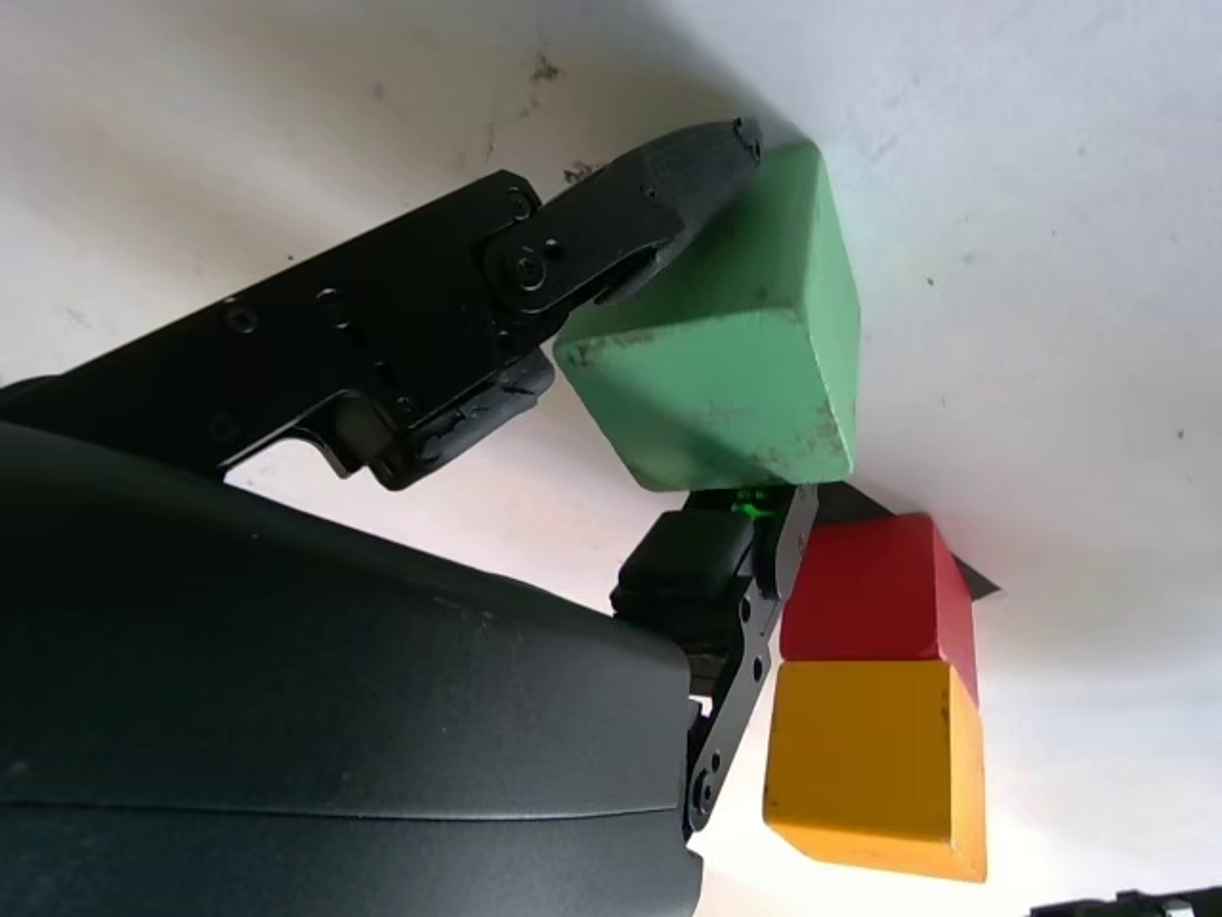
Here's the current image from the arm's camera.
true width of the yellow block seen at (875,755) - 6.1cm
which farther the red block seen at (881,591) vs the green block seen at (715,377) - the red block
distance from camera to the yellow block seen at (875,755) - 19.2cm
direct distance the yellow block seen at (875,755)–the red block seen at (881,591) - 4.8cm
